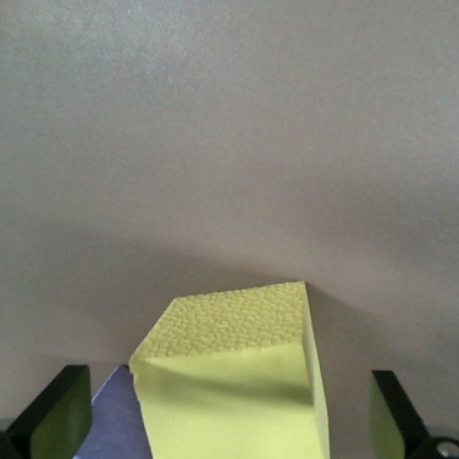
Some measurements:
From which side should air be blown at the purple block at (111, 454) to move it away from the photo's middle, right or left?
right
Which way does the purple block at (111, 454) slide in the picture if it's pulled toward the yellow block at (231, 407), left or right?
right
